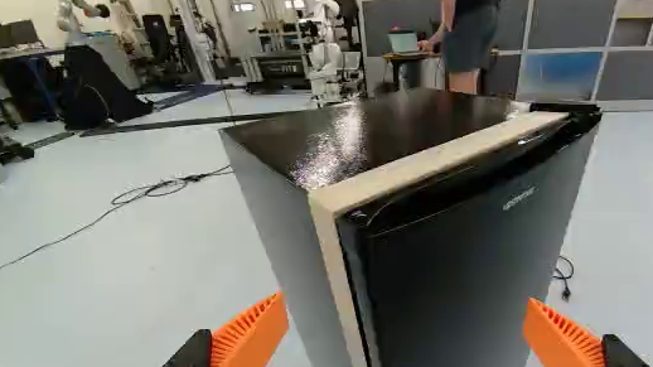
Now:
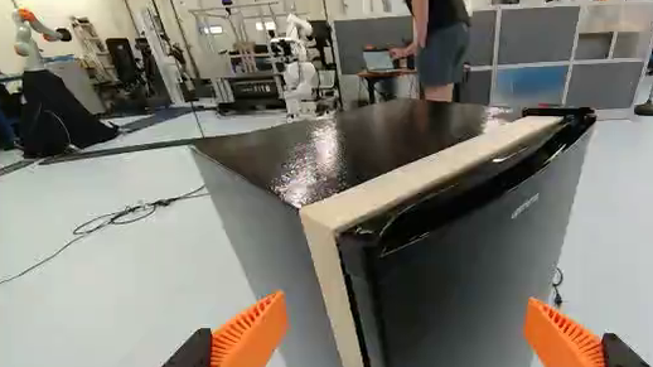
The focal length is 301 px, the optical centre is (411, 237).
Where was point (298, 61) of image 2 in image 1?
[324, 42]
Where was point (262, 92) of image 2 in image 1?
[289, 72]
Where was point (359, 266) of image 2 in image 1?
[354, 246]
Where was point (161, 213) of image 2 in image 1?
[192, 188]
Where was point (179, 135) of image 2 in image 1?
[209, 113]
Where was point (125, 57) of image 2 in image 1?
[160, 33]
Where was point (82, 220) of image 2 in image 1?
[120, 191]
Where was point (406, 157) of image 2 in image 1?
[410, 148]
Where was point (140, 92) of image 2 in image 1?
[174, 69]
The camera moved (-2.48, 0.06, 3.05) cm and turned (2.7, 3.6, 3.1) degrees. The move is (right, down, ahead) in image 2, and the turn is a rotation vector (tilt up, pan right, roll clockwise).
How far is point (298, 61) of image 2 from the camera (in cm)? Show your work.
In image 1: (324, 42)
Lens distortion: small
With the camera's turn undone = (324, 42) rotated by (-2.7, -3.6, -3.1) degrees = (296, 63)
Shift in x = 296 - 298 = -2 px, too small to triangulate
Estimated depth ≈ 231.8 cm
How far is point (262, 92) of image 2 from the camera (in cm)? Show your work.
In image 1: (289, 72)
Lens distortion: small
With the camera's turn undone = (289, 72) rotated by (-2.7, -3.6, -3.1) degrees = (261, 93)
Shift in x = 261 - 262 = -1 px, too small to triangulate
Estimated depth ≈ 507.7 cm
